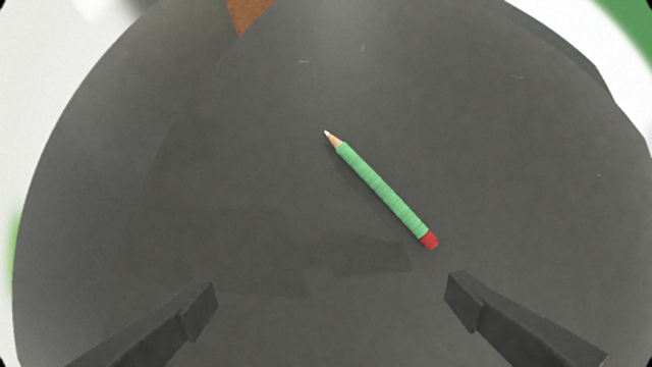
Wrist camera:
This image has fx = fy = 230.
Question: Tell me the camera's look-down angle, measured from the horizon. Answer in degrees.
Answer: Roughly 69°.

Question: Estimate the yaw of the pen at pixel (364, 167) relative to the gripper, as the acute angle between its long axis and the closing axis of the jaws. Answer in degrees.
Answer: Roughly 52°.

